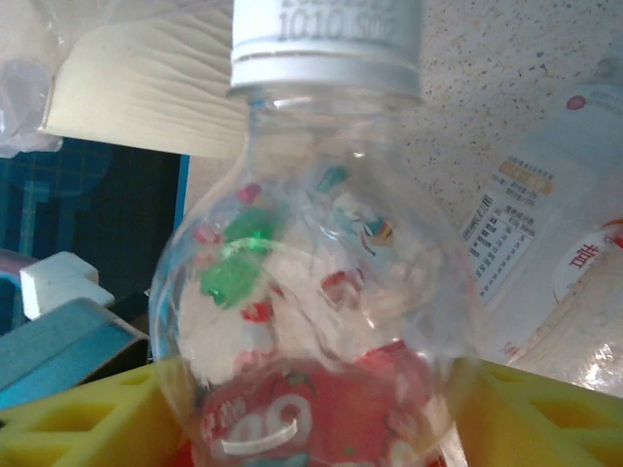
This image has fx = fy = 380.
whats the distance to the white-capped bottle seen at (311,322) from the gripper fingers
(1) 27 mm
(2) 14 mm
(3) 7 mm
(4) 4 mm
1
